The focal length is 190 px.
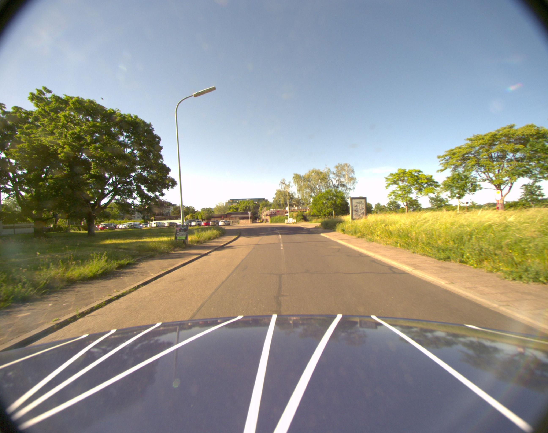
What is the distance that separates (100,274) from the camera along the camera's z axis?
5.56m

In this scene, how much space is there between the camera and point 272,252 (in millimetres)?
8986

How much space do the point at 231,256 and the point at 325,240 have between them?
7250 mm

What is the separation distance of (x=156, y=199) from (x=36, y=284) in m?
17.6

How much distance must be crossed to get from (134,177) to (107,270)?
73.1ft

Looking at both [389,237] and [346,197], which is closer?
[389,237]

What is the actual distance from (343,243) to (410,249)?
3810mm

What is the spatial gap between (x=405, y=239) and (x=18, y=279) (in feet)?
42.3

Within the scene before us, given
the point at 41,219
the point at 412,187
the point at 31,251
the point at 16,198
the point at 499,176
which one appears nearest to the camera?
the point at 31,251

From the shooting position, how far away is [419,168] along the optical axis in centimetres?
4012

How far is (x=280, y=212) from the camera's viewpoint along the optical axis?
180ft

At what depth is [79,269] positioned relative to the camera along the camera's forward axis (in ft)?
19.7

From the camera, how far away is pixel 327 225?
2151 centimetres

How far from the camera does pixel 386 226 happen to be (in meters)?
12.1

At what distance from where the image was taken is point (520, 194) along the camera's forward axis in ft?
186

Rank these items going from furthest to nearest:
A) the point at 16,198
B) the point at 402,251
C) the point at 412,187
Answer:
the point at 412,187, the point at 16,198, the point at 402,251

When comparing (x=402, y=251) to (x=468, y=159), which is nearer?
(x=402, y=251)

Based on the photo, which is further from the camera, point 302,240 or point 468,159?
point 468,159

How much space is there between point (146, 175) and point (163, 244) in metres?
14.9

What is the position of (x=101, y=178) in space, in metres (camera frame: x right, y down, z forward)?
(-16.29, -3.76, 18.08)

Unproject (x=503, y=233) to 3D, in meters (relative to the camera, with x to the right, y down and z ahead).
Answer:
(7.16, 0.46, 6.04)

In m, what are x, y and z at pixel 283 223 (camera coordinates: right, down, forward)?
(1.97, 1.02, 42.94)

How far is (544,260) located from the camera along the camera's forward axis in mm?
4020
